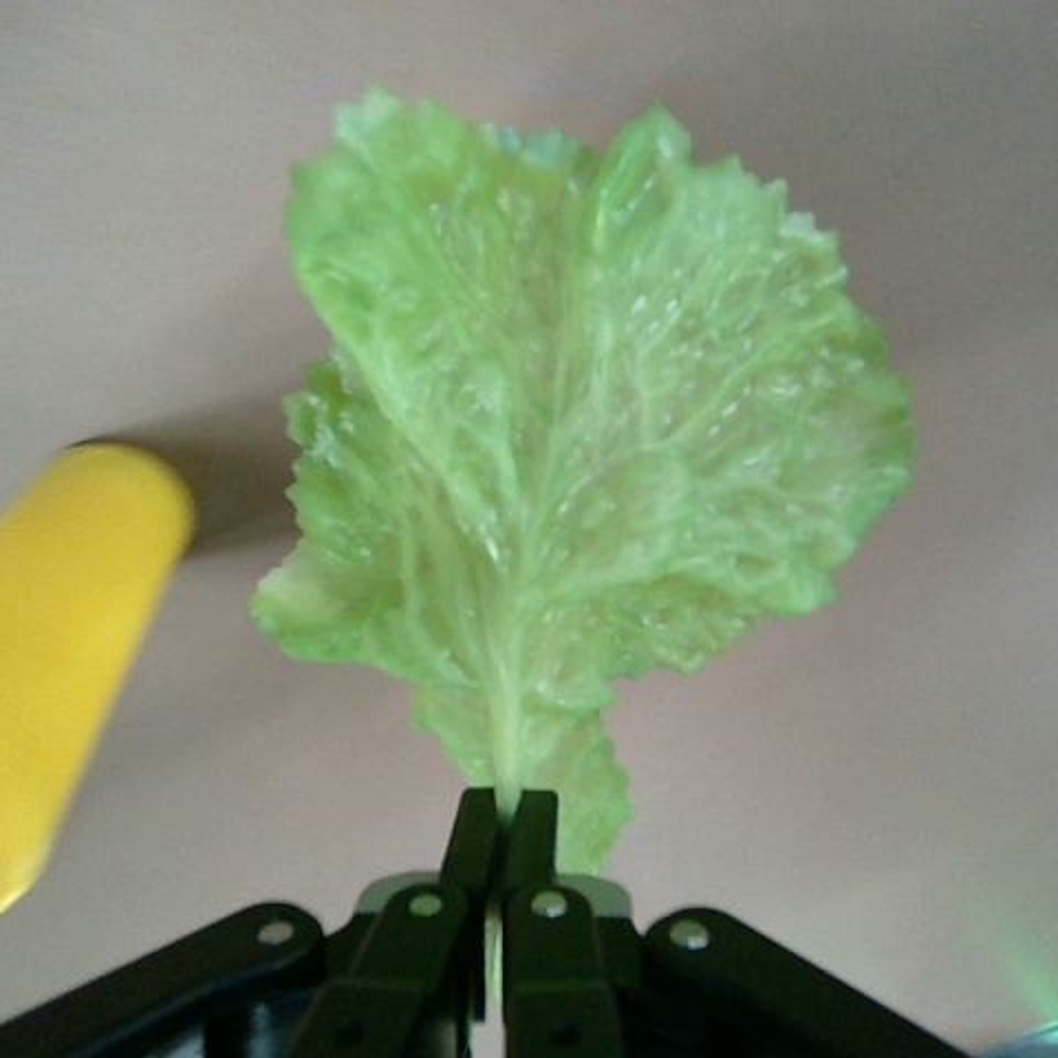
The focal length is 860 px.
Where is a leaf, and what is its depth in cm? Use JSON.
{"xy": [576, 463], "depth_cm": 12.6}
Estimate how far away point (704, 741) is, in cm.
34.8
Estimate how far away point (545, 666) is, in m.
0.141
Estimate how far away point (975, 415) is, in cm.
28.5
